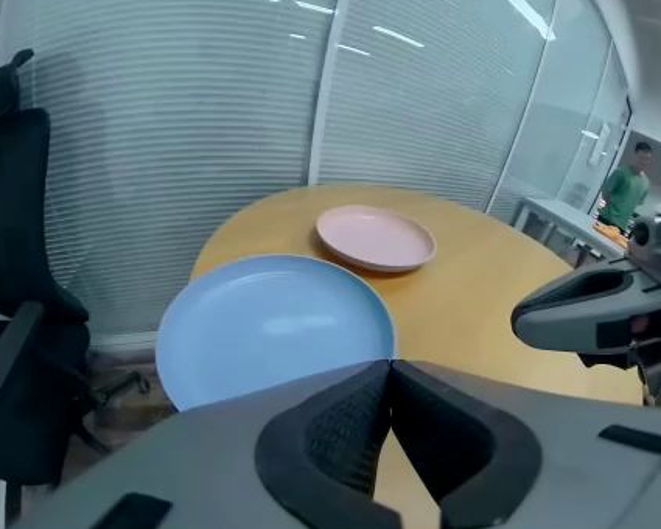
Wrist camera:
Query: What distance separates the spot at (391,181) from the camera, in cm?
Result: I'd estimate 104.6 centimetres.
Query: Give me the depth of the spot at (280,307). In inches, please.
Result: Roughly 14.2 inches from the viewpoint.
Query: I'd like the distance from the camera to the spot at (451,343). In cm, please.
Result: Roughly 33.0 centimetres.
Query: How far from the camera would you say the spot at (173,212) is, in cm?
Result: Somewhere near 84.6 centimetres.
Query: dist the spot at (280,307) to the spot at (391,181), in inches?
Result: My estimate is 35.4 inches.
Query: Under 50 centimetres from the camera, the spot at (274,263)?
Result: Yes
